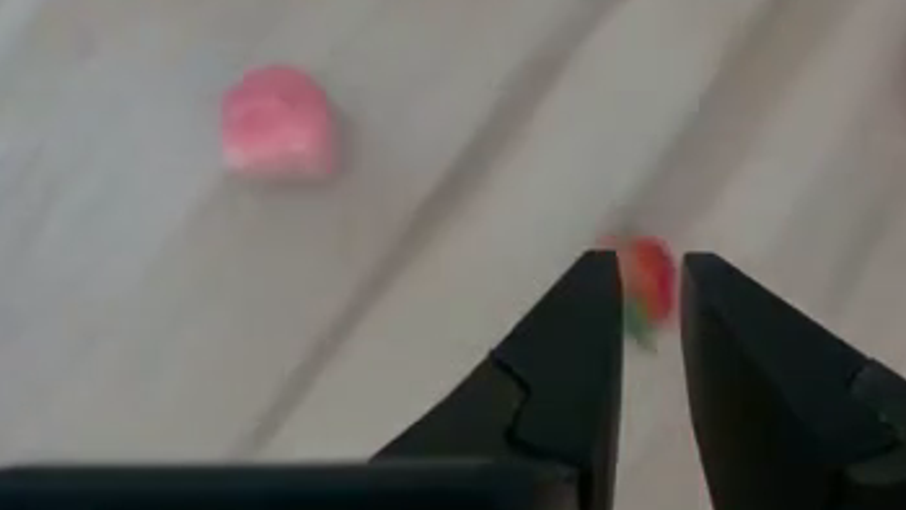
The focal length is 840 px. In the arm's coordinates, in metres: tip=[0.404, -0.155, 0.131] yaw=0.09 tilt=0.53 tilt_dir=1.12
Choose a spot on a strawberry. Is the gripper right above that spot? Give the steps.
Strawberry: at (648, 278)
Where the gripper would land: (485, 263)
Gap right in the picture ≈ 0.042 m
Gap up in the picture ≈ -0.004 m
Picture right, in the arm's axes = (cos(yaw), sin(yaw)) = (cos(0.09), sin(0.09)) = (0.996, 0.090)
Picture up, in the arm's axes = (-sin(yaw), cos(yaw)) = (-0.090, 0.996)
Move = gap right × picture right + gap up × picture up = 0.042 × (0.996, 0.090) + (-0.004) × (-0.090, 0.996) = (0.042, 0.000) m
New position = tip + move = (0.404, -0.155) + (0.042, 0.000) = (0.446, -0.155) m
Distance to move = √(0.042² + 0.000²) = 0.042 m
Lined up (within 0.02 m)? 0.042 ≥ 0.02, so no
